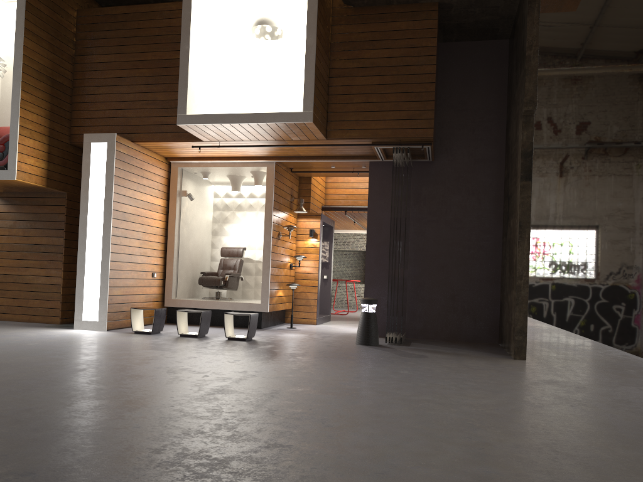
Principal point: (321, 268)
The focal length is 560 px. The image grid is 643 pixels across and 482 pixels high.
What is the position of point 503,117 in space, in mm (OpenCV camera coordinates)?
(3038, -2528, 9262)

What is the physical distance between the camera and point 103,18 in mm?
9323

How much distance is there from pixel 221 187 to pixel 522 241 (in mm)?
6837

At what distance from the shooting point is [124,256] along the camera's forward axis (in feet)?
29.6

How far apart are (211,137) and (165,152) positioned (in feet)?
5.37

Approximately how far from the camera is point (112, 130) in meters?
9.23

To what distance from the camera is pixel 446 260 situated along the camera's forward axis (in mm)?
9391

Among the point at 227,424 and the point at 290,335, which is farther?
the point at 290,335

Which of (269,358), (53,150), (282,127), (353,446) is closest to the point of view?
(353,446)

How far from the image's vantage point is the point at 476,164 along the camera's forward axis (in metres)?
9.33

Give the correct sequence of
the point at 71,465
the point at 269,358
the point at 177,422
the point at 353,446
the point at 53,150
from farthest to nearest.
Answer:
1. the point at 53,150
2. the point at 269,358
3. the point at 177,422
4. the point at 353,446
5. the point at 71,465

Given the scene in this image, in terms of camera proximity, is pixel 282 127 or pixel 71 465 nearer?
pixel 71 465

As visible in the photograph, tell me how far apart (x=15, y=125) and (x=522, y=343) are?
7.86 m

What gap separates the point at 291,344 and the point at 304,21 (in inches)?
216

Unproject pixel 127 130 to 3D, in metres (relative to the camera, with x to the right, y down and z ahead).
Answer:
(-3.19, -2.28, 9.16)

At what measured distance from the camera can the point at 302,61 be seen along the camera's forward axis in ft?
30.8

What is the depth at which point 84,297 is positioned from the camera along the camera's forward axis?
8.69 m

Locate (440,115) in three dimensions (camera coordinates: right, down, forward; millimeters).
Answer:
(2028, -2609, 9479)

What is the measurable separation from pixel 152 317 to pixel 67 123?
360 centimetres

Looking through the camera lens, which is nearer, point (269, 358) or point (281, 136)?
point (269, 358)

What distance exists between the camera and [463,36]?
9.26m

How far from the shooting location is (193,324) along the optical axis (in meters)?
10.4

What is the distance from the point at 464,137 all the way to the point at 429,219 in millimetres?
1499
